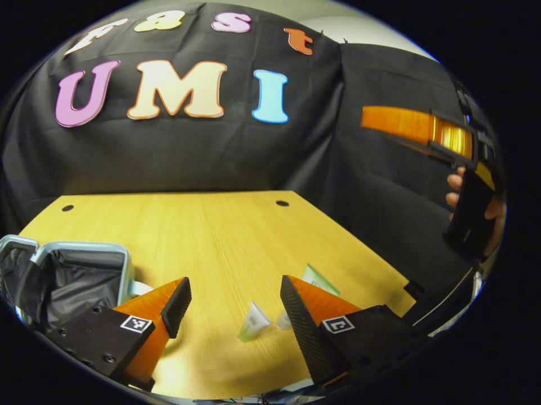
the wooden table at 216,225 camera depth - 47.3 cm
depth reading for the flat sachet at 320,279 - 16.8 cm
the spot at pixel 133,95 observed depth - 37.6 cm
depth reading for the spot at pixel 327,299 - 9.9 cm
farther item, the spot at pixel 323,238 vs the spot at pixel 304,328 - the spot at pixel 323,238
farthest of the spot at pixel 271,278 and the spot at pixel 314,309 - the spot at pixel 271,278
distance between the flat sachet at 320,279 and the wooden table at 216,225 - 36.6 cm
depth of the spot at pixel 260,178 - 77.5 cm
